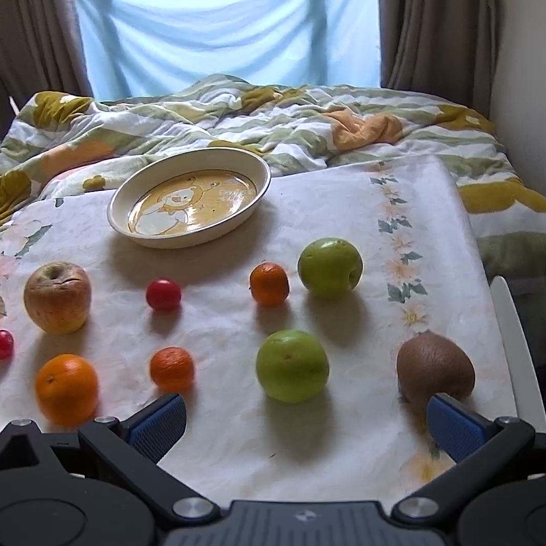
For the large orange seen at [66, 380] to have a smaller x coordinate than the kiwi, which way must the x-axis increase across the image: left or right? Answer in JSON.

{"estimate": "right"}

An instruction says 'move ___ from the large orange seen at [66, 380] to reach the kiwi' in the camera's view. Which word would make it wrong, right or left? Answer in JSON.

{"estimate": "left"}

